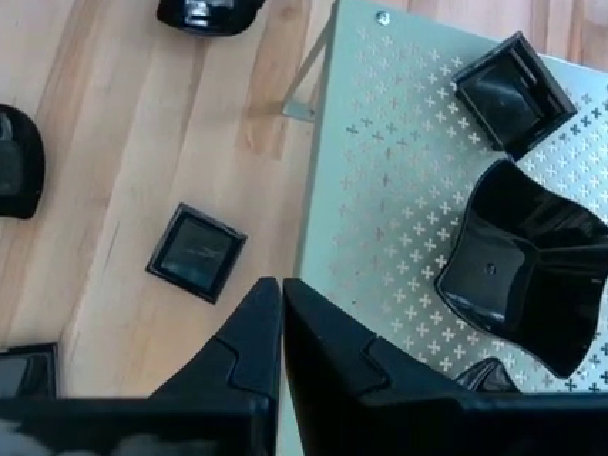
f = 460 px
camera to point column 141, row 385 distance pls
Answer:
Roughly 34.8 cm from the viewpoint.
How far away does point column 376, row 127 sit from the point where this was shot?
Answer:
Looks like 27.6 cm.
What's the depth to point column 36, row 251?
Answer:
The camera is 33.9 cm from point column 36, row 251.
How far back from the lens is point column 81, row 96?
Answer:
It's 37.1 cm away.
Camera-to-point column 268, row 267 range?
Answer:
Approximately 39.6 cm.
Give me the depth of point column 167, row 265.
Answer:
The depth is 36.2 cm.
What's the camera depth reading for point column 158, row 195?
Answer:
That's 37.7 cm.
